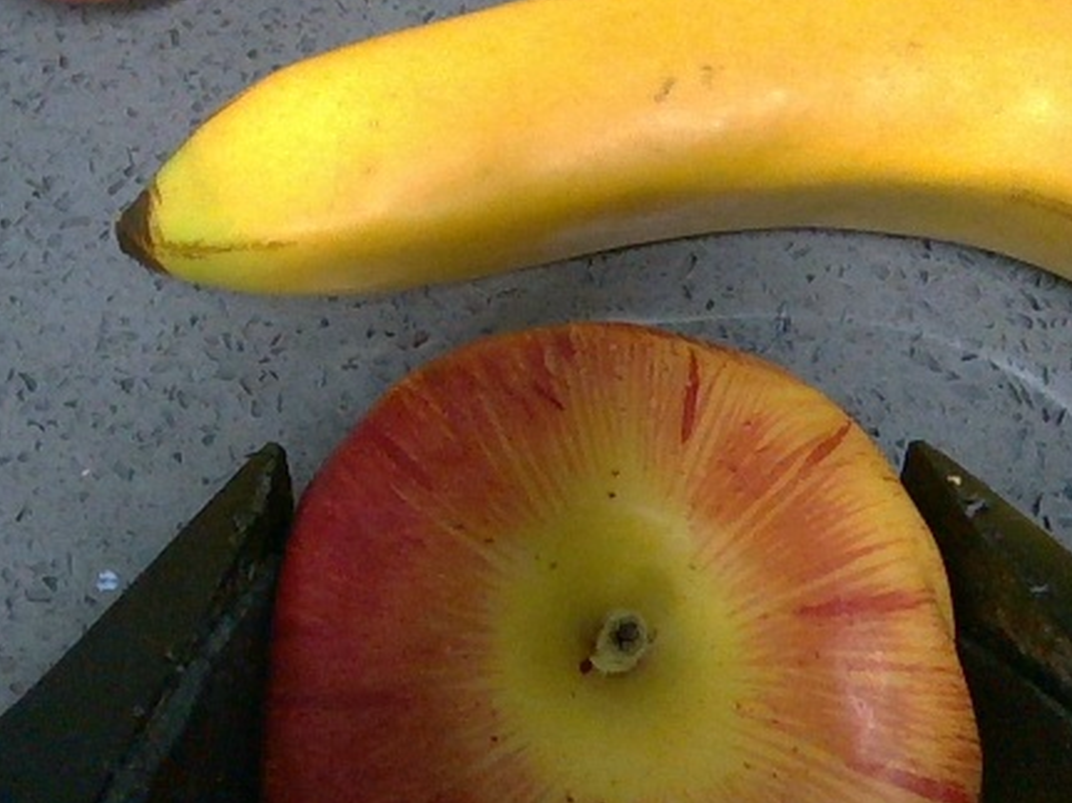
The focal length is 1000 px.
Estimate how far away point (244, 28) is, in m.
0.176
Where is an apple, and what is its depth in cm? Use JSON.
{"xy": [613, 587], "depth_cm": 7.6}
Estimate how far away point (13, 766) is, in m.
0.061
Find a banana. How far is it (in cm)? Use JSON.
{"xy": [1070, 123], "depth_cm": 12.5}
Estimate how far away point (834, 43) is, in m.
0.128
